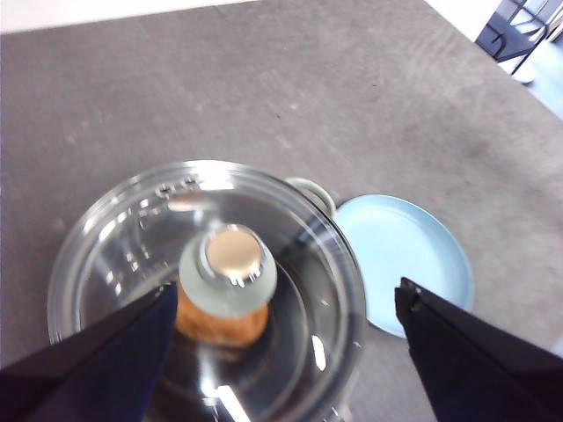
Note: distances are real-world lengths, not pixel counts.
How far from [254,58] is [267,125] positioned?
6.45 inches

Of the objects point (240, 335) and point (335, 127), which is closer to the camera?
point (240, 335)

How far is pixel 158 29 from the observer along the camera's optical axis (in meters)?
0.692

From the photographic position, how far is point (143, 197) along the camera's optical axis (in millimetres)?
349

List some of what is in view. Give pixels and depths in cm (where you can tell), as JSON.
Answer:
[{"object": "chair", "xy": [519, 36]}, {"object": "lid knob", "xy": [227, 268], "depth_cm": 27.1}]

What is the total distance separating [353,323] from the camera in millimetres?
339

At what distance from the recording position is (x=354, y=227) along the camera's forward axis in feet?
1.811

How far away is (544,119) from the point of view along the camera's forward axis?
83.7 centimetres

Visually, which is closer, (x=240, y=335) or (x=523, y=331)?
(x=240, y=335)

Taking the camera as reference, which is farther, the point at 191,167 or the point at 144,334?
the point at 191,167

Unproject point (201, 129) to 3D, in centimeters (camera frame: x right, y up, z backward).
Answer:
(-12.8, 12.1, -58.9)

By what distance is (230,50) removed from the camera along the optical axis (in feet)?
2.324

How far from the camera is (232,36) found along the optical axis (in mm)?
734

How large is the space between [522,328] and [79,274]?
1.747ft

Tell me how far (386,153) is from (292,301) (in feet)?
1.194

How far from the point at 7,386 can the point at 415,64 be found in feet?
2.937

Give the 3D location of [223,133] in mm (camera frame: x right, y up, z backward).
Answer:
(-96, 117, -596)

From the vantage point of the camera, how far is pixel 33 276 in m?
0.421
